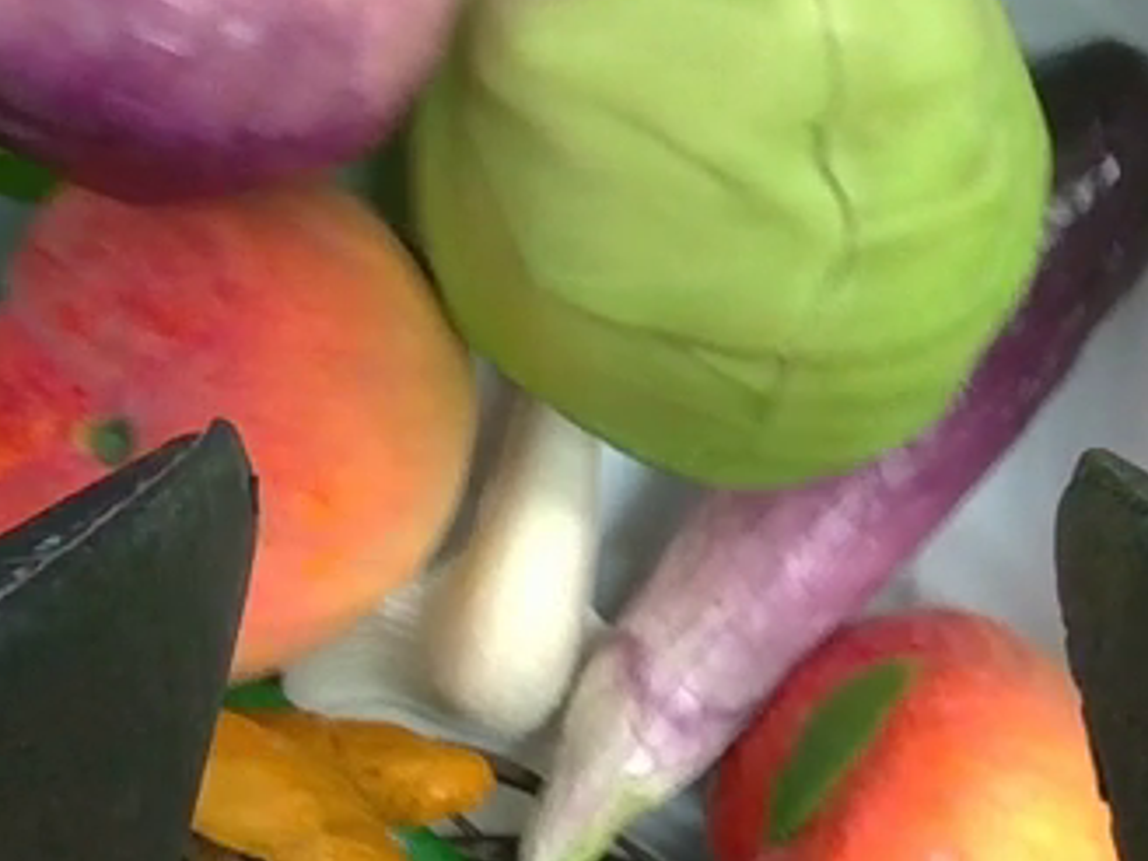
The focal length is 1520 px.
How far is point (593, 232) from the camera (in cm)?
18.5
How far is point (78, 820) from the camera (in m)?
0.11
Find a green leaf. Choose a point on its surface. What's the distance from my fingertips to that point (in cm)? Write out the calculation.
Where the fingertips would meet: pixel (646, 486), depth: about 14.9 cm
Green leaf: pixel (852, 715), depth: about 23.5 cm
Forward = object depth - fingertip depth = 23.5 - 14.9 = 8.6 cm
Right of the fingertips: about 3.1 cm
Down from the fingertips: about 4.7 cm
Straight-line distance = sqrt(forward^2 + right^2 + down^2) = sqrt(8.6^2 + 3.1^2 + 4.7^2) = 10.3 cm
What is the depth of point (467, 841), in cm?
26.0
